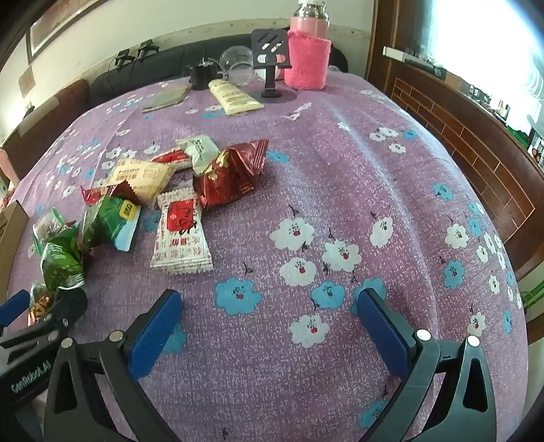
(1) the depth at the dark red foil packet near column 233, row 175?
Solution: The scene depth at the dark red foil packet near column 233, row 175 is 133 mm.
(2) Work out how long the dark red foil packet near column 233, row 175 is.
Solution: The longest side of the dark red foil packet near column 233, row 175 is approximately 52 mm.
